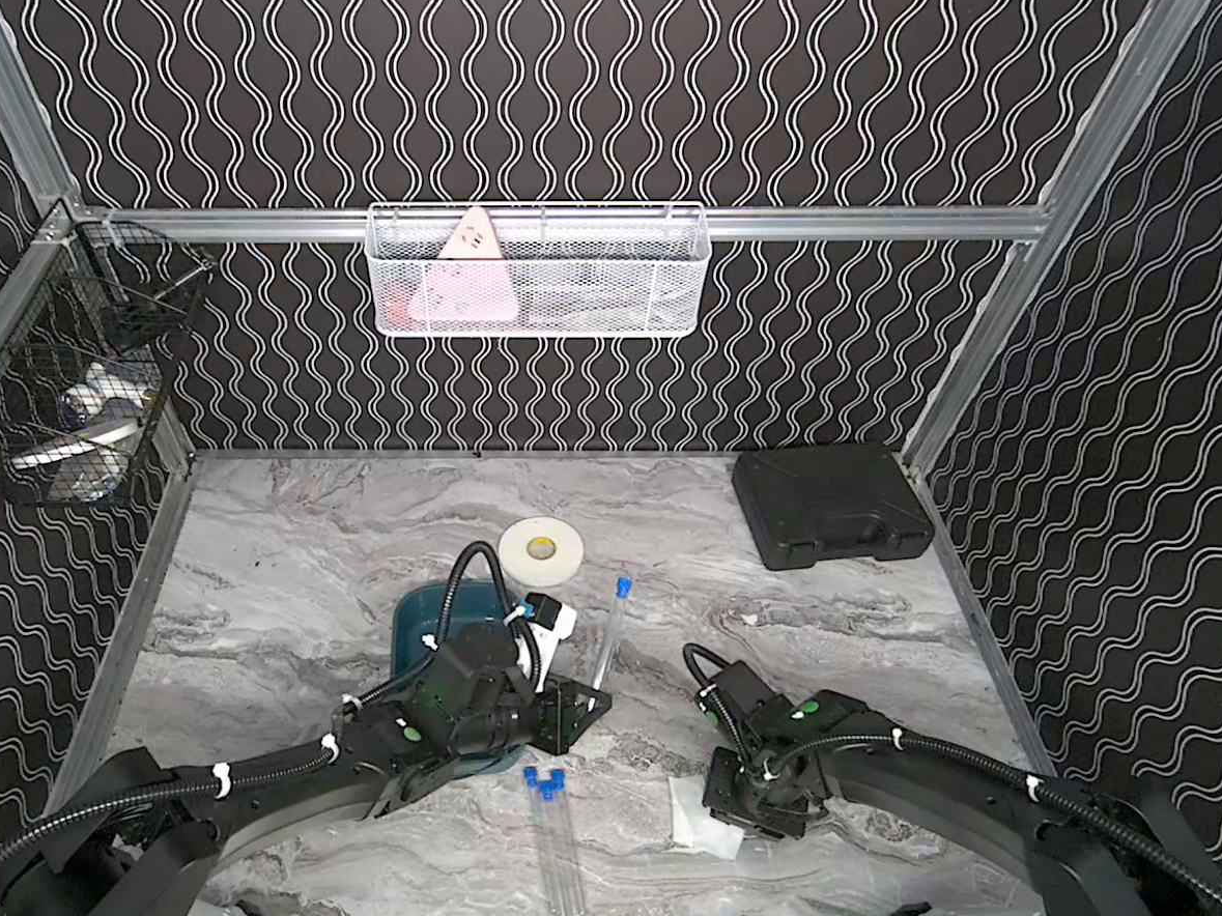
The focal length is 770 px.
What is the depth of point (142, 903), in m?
0.429
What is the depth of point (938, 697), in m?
0.967
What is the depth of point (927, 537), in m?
1.059
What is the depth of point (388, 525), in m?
1.146
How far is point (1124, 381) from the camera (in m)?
0.840
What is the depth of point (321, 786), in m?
0.542
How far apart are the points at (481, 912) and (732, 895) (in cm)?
26.8
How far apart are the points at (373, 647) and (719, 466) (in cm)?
60.9
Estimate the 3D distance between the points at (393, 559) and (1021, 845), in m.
0.811
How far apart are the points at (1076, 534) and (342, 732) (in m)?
0.870
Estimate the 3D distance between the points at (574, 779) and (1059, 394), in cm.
75.6
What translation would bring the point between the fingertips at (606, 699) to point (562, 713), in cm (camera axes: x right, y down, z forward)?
-5.3, -0.7, -9.4
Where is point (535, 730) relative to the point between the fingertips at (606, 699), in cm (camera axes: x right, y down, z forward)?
-7.7, 1.1, -8.2
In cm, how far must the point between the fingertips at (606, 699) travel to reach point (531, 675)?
13.8
